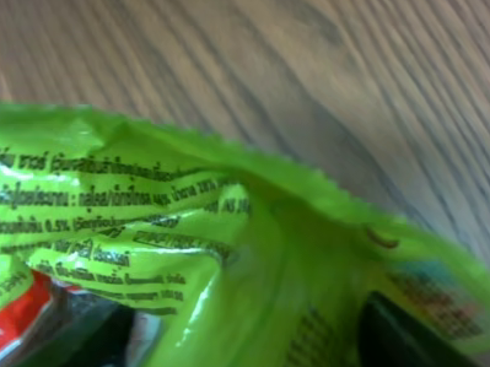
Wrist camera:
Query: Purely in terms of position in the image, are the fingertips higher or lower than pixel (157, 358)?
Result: Higher.
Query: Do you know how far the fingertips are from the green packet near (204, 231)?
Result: 36 mm.
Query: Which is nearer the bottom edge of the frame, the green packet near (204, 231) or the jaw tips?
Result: The jaw tips.
